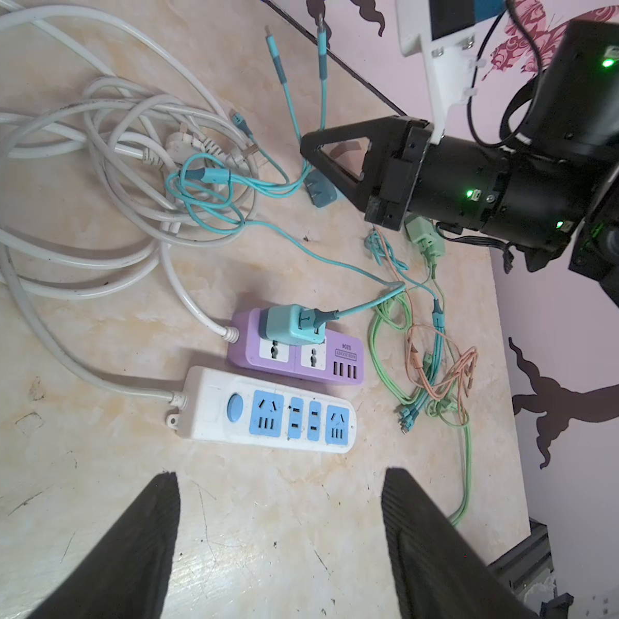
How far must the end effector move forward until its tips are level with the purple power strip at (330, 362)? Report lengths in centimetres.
approx. 23.0 cm
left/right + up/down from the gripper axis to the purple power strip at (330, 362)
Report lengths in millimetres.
57 mm to the right and 133 mm down
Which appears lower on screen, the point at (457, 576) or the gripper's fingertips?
the point at (457, 576)
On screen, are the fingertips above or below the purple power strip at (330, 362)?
below
